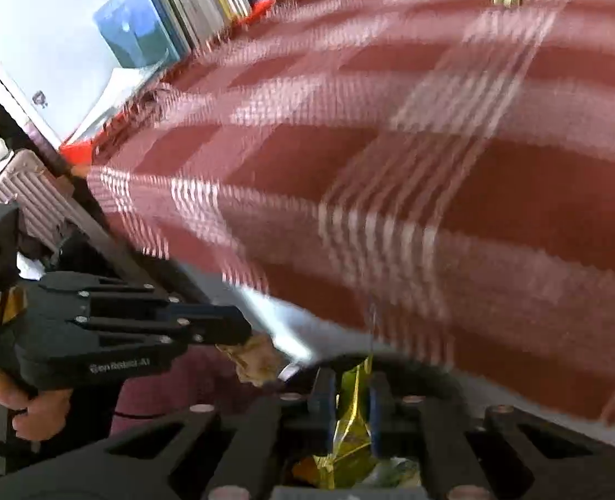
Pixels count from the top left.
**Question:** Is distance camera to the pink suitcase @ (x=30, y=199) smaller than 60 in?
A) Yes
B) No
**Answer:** A

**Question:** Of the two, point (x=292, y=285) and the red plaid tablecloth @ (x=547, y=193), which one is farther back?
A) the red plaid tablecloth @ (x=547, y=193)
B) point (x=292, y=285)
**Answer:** B

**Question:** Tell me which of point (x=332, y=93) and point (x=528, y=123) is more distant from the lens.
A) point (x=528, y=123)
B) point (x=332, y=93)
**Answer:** B

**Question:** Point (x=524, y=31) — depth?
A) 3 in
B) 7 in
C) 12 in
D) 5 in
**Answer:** C

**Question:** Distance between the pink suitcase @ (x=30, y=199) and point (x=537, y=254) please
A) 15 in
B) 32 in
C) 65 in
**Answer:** B

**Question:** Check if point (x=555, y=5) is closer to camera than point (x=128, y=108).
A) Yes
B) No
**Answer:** A

